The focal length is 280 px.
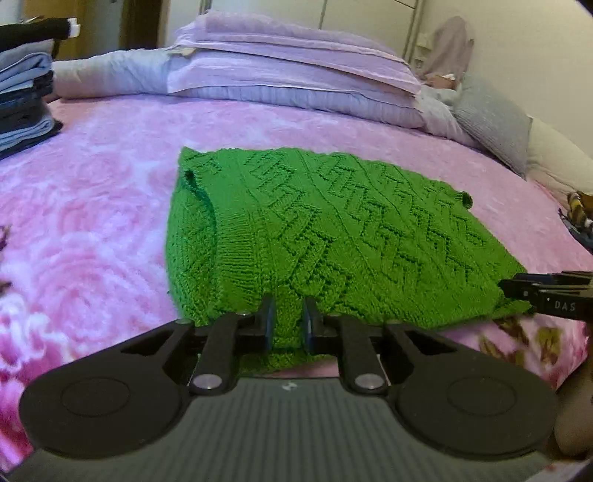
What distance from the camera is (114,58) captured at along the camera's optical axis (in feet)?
1.75

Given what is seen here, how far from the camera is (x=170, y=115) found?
509 millimetres

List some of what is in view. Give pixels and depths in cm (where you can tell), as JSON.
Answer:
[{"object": "green cable-knit sweater", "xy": [334, 223]}, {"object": "pink floral blanket", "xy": [93, 223], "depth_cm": 20.8}, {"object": "grey cushion", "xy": [493, 122], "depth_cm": 79.9}]

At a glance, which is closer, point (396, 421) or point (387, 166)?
point (396, 421)

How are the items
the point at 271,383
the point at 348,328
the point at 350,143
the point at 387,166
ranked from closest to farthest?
1. the point at 271,383
2. the point at 348,328
3. the point at 387,166
4. the point at 350,143

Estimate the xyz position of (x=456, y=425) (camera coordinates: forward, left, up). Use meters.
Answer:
(0.040, -0.035, -0.039)

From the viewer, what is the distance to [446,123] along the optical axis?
812 millimetres

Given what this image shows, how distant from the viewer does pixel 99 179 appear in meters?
0.27

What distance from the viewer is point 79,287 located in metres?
0.15

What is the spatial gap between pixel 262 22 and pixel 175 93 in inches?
11.85

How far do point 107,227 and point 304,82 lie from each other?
63.4 cm

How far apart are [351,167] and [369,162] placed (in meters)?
0.04

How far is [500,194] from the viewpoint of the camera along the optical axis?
1.742 ft

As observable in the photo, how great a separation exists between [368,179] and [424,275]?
0.457 feet

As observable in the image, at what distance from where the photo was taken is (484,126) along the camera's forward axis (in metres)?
0.81

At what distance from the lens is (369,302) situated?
0.546 feet

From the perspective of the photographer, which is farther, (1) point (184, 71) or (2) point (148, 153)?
(1) point (184, 71)

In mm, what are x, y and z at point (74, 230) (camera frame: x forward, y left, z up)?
(193, 192, 5)
